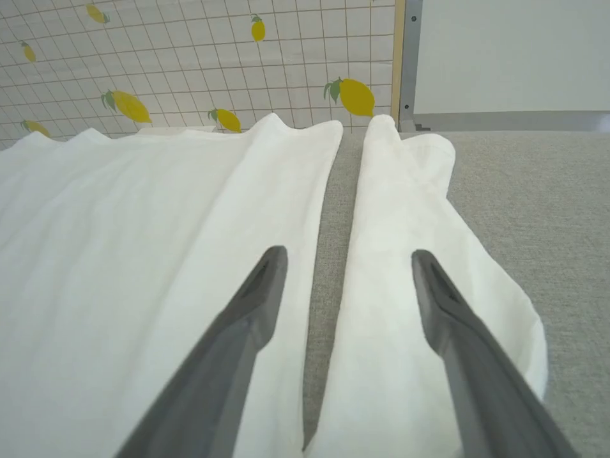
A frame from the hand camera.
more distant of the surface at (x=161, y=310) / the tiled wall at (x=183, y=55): The tiled wall at (x=183, y=55).
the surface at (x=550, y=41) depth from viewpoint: 0.715 m.
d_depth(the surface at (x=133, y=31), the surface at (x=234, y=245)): 0.546 m.
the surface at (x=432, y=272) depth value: 0.090 m.
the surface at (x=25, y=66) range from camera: 0.841 m.
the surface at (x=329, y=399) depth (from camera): 0.112 m.
